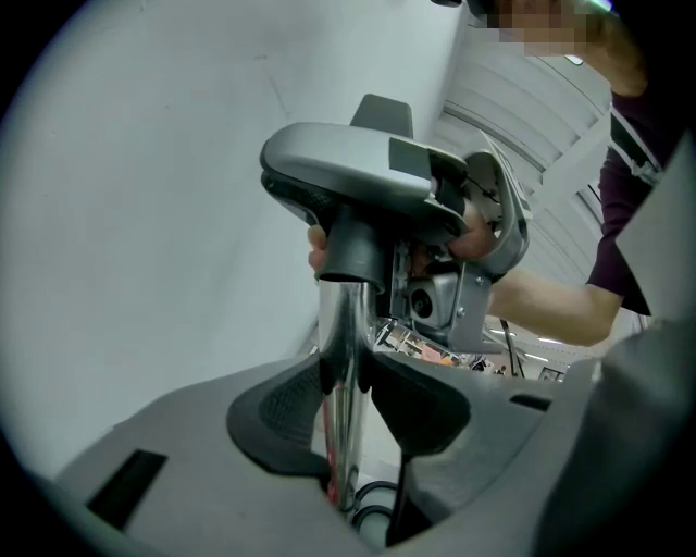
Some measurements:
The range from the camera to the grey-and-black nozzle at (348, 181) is 8.5 centimetres.
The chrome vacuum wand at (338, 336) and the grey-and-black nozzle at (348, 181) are 8.2 centimetres apart.
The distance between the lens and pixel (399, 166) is 8.0 centimetres.
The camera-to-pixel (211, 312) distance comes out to 23.7 centimetres.
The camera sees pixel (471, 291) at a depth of 9.9 centimetres.
